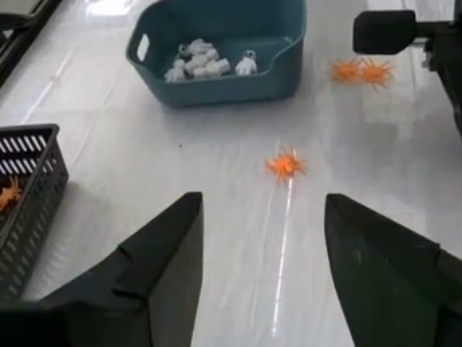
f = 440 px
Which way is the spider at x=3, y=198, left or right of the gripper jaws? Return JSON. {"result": "left"}
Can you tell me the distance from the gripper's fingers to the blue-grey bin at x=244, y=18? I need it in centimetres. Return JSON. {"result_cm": 34.0}
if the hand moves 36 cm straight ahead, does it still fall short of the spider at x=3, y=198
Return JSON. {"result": false}
